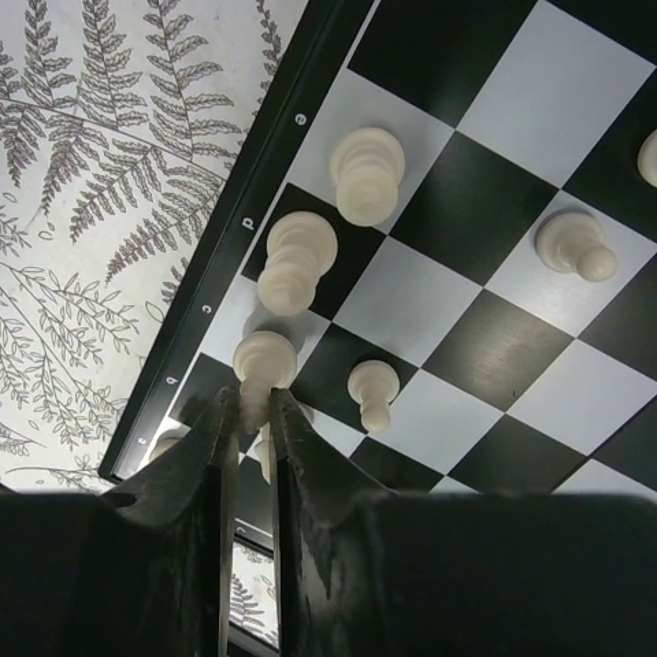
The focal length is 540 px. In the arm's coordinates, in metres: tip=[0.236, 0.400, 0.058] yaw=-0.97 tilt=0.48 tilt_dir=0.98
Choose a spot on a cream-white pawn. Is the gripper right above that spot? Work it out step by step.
Cream-white pawn: pixel (266, 356)
Spot straight below the gripper: (250, 404)
Error right in the image ~ 0.001 m
Error up in the image ~ 0.007 m
Image right, in the arm's axes = (cos(yaw), sin(yaw)) = (cos(-0.97), sin(-0.97)) = (0.565, -0.825)
Image up, in the arm's axes = (-sin(yaw), cos(yaw)) = (0.825, 0.565)
Move = error right * image right + error up * image up = 0.001 * (0.565, -0.825) + 0.007 * (0.825, 0.565) = (0.006, 0.003) m
Target = tip + move = (0.236, 0.400) + (0.006, 0.003) = (0.242, 0.403) m
Length of the move = sqrt(0.006**2 + 0.003**2) = 0.007 m
Lined up (within 0.02 m)? 0.007 < 0.02, so yes
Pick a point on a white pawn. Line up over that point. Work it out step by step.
White pawn: pixel (375, 383)
Spot straight below the gripper: (250, 404)
Error right in the image ~ 0.035 m
Error up in the image ~ -0.002 m
Image right, in the arm's axes = (cos(yaw), sin(yaw)) = (cos(-0.97), sin(-0.97)) = (0.565, -0.825)
Image up, in the arm's axes = (-sin(yaw), cos(yaw)) = (0.825, 0.565)
Move = error right * image right + error up * image up = 0.035 * (0.565, -0.825) + (-0.002) * (0.825, 0.565) = (0.018, -0.030) m
Target = tip + move = (0.236, 0.400) + (0.018, -0.030) = (0.254, 0.370) m
Length of the move = sqrt(0.018**2 + (-0.030)**2) = 0.035 m
Lined up before moving (within 0.02 m)? 0.035 >= 0.02, so no
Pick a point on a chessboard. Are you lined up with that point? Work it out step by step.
Chessboard: pixel (545, 379)
Spot straight below the gripper: (250, 404)
Error right in the image ~ 0.086 m
Error up in the image ~ -0.001 m
Image right, in the arm's axes = (cos(yaw), sin(yaw)) = (cos(-0.97), sin(-0.97)) = (0.565, -0.825)
Image up, in the arm's axes = (-sin(yaw), cos(yaw)) = (0.825, 0.565)
Move = error right * image right + error up * image up = 0.086 * (0.565, -0.825) + (-0.001) * (0.825, 0.565) = (0.048, -0.072) m
Target = tip + move = (0.236, 0.400) + (0.048, -0.072) = (0.284, 0.328) m
Length of the move = sqrt(0.048**2 + (-0.072)**2) = 0.087 m
Lined up (within 0.02 m)? 0.087 >= 0.02, so no
